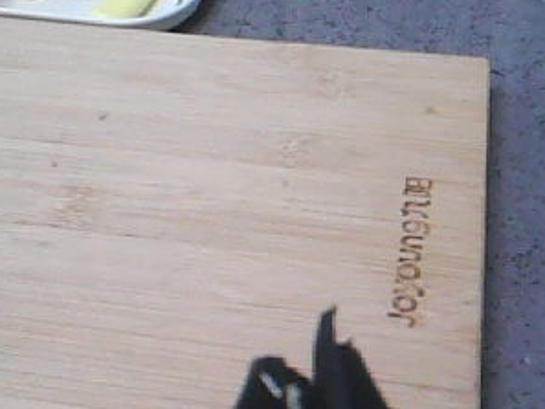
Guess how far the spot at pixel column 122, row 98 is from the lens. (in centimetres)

roughly 36.9 cm

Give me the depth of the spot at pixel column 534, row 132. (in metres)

roughly 0.374 m

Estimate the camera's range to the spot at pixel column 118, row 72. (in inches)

roughly 15.0 in

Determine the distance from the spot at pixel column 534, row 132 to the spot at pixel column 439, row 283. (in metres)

roughly 0.115 m

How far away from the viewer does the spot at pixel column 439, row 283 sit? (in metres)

roughly 0.289 m

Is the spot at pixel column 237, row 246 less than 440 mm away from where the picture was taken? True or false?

true

